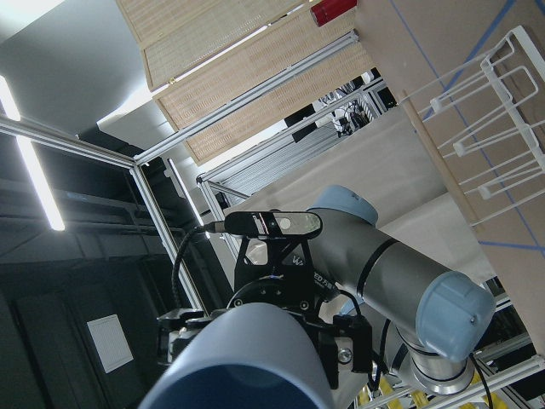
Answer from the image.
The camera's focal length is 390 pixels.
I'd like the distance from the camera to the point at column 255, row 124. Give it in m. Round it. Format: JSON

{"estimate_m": 1.90}

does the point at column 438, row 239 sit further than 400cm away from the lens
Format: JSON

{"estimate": false}

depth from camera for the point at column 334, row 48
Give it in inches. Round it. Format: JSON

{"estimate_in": 51}

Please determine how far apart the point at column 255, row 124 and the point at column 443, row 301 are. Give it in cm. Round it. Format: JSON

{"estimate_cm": 160}

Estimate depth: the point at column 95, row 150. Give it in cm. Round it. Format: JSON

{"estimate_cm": 123}

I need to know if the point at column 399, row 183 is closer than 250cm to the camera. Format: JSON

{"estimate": true}

